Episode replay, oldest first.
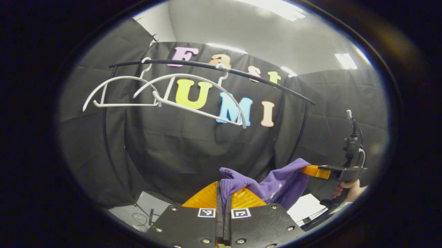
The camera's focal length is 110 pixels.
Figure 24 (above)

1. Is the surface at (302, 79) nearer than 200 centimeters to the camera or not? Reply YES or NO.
YES
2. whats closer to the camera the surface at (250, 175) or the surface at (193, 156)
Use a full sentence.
Of the surface at (193, 156) and the surface at (250, 175), the one nearer the lens is the surface at (193, 156).
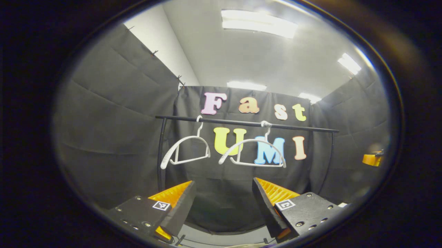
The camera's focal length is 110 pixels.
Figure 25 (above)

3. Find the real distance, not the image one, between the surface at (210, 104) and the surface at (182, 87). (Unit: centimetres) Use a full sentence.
Between the surface at (210, 104) and the surface at (182, 87), the distance is 50.4 centimeters.
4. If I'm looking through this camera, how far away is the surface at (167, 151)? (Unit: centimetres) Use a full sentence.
The surface at (167, 151) lies at roughly 103.2 centimeters from the camera.
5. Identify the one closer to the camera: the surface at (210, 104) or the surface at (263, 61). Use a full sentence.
From the camera's viewpoint, the closer of the surface at (210, 104) and the surface at (263, 61) is the surface at (210, 104).
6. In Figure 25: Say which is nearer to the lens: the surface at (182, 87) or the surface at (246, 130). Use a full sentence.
Of the two, the surface at (182, 87) and the surface at (246, 130), the one nearest the camera is the surface at (246, 130).
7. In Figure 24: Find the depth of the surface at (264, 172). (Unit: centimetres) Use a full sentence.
Measured from the camera, the surface at (264, 172) is 119.6 centimeters away.
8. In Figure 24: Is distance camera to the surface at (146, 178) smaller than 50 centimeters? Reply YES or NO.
NO
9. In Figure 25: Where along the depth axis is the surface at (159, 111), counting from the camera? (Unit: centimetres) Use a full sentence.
The camera is separated from the surface at (159, 111) by 102.9 centimeters.
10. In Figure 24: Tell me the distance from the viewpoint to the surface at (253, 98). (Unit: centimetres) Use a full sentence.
The image puts the surface at (253, 98) at a depth of 110.4 centimeters.
